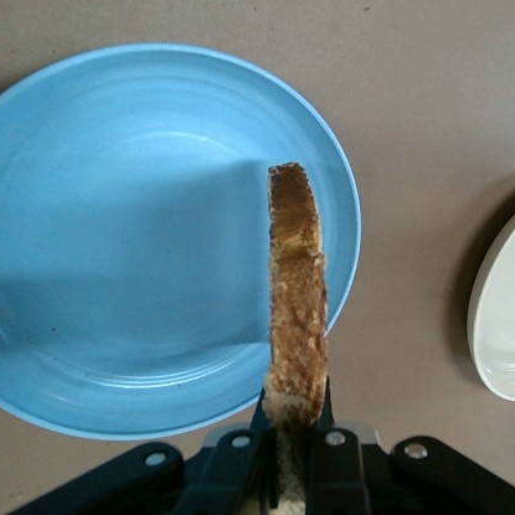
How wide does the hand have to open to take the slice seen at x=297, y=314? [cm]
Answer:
1.4 centimetres
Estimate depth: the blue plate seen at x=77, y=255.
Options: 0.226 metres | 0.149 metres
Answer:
0.226 metres
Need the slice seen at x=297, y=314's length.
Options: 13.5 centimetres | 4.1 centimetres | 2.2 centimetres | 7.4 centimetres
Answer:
7.4 centimetres
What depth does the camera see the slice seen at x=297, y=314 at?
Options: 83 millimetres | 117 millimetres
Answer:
117 millimetres
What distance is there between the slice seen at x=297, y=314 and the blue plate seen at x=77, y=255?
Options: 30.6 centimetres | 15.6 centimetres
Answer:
15.6 centimetres
